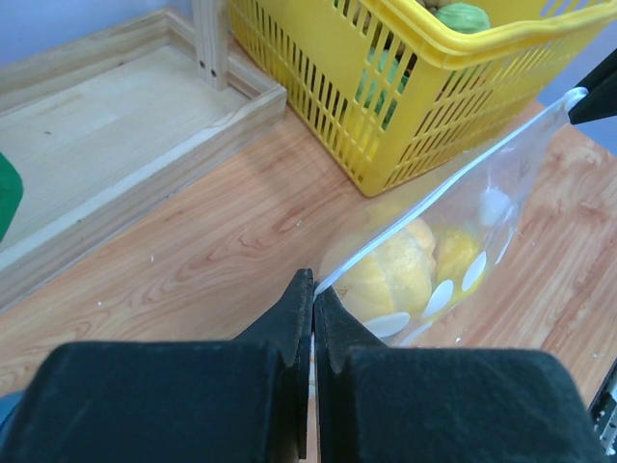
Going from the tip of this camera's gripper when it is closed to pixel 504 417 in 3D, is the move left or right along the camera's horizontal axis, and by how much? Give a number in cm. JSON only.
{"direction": "right", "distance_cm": 1.6}

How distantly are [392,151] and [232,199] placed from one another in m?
0.192

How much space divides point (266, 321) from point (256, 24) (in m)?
0.519

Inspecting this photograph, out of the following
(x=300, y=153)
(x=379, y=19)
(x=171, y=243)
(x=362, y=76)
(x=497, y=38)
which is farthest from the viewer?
(x=300, y=153)

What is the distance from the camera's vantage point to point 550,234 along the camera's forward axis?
1.654 ft

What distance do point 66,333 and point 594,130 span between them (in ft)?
2.712

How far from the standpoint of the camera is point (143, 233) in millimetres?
403

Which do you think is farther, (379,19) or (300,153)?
(300,153)

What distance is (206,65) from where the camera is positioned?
513mm

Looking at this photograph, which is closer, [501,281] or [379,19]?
[379,19]

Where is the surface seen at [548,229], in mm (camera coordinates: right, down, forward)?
(318, -8, 509)

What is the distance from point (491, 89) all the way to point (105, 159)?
17.02 inches

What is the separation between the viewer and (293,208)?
45.4 cm

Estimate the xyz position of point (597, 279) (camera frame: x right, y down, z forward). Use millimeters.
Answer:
(363, 57, 477)

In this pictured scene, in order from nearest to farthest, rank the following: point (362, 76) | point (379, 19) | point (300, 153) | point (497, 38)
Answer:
point (497, 38) → point (379, 19) → point (362, 76) → point (300, 153)

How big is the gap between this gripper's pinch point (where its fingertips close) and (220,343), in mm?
115

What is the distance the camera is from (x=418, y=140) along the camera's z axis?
390 millimetres

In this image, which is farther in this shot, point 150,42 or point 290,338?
point 150,42

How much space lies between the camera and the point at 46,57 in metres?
0.456

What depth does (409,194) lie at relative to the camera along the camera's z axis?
0.497 meters

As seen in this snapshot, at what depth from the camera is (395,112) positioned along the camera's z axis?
34.9cm

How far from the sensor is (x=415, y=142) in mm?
390

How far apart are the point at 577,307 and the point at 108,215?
1.767 feet

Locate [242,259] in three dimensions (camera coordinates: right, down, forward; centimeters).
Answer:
(-7.8, 2.7, 40.8)

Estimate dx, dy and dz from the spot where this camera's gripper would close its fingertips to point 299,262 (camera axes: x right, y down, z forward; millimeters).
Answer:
(-16, 12, 269)

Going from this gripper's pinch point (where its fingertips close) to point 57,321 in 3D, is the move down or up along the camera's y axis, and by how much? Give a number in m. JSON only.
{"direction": "down", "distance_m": 0.061}

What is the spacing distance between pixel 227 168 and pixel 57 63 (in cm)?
24.9
